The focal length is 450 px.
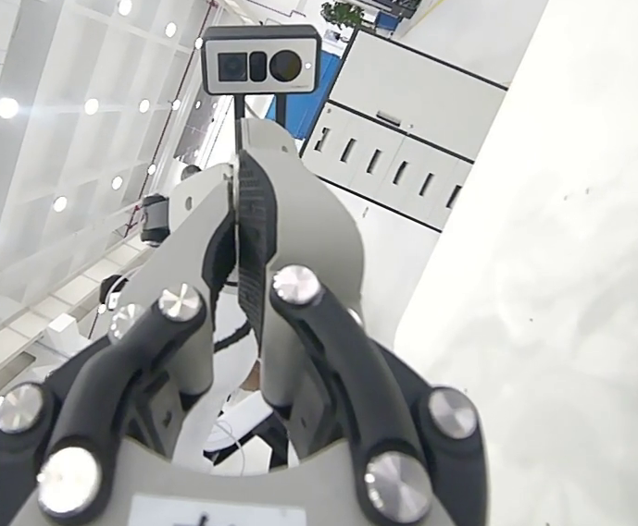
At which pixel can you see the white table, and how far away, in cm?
[594,421], 27.9 cm

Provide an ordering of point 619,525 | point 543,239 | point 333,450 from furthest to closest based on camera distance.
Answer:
point 543,239 → point 619,525 → point 333,450

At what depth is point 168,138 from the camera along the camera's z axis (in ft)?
19.630

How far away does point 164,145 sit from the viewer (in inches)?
236.74

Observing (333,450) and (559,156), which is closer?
(333,450)

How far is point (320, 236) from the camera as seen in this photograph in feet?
0.345

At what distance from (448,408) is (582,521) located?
23.9 cm

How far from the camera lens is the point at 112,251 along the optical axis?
6.134 metres

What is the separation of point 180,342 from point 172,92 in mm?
6530

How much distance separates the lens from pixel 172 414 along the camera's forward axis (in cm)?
8.9

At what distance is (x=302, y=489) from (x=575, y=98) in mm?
437

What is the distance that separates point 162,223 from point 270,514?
0.168 m

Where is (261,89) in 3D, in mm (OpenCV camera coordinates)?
(-28, -96, 235)

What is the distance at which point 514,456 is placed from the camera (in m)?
0.332

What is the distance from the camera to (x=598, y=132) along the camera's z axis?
1.167 ft

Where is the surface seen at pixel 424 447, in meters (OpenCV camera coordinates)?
(0.015, 0.027, 0.075)

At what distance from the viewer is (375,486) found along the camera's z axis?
64 mm

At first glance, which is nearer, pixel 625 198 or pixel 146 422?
pixel 146 422
